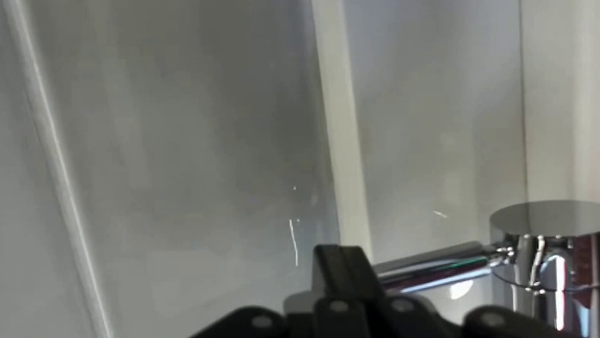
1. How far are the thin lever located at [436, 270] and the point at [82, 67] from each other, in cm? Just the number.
13.2
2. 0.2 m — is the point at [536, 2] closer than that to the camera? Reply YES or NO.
NO.
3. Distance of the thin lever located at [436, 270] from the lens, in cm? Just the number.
19.1
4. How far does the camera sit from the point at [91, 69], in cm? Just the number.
16.6
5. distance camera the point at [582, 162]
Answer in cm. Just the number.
25.1
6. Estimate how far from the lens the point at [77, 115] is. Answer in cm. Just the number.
16.5
